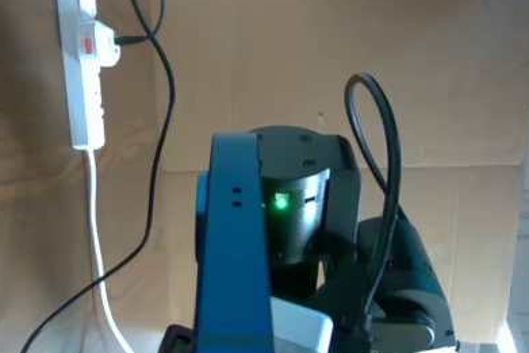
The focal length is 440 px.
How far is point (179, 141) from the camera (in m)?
0.996
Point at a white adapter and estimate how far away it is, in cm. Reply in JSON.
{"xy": [91, 49], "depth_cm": 51.5}
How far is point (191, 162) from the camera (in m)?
1.004
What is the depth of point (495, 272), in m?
0.959
